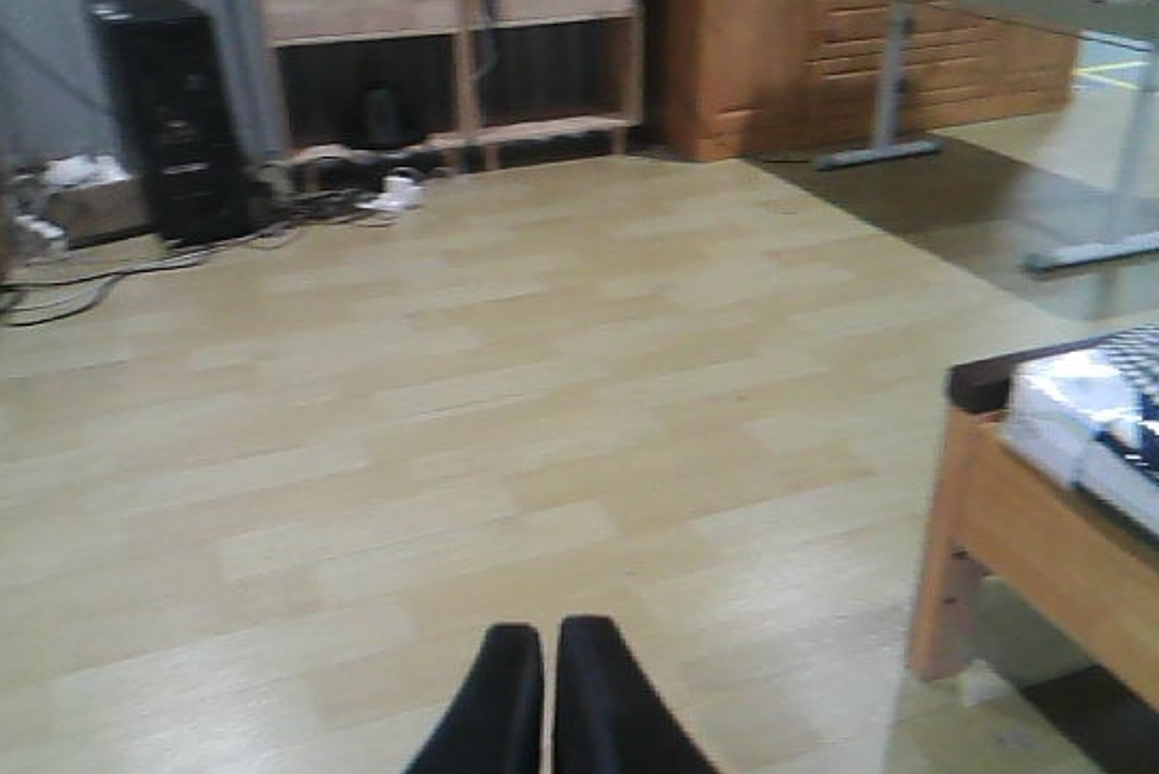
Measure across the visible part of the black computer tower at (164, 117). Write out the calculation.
Real span ≈ 27.1 cm
Edge pixels: (123, 128), (227, 102)
Apparent span = √((227 − 123)² + (128 − 102)²) = 107 px
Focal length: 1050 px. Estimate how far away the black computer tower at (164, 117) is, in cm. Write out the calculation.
Depth = focal length × real span / apparent span = 1050 × 27.1 / 107 = 265.9 cm
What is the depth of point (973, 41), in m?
3.59
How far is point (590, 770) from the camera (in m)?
0.09
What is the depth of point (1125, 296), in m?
2.43
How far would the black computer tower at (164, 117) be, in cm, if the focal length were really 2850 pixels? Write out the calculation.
Depth = focal length × real span / apparent span = 2850 × 27.1 / 107 = 721.8 cm
